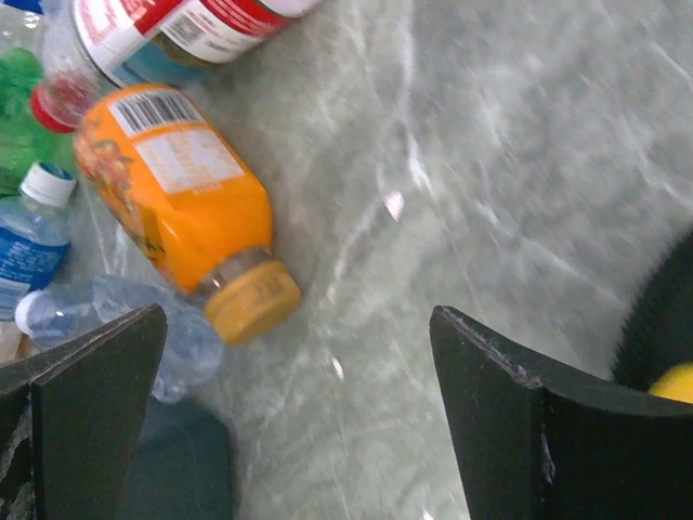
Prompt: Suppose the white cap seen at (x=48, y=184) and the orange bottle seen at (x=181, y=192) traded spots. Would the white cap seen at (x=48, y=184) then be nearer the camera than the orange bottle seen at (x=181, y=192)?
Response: yes

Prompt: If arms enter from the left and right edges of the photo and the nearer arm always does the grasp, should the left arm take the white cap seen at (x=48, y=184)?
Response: yes

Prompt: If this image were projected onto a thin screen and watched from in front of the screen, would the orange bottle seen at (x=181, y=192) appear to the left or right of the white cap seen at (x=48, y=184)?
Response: right

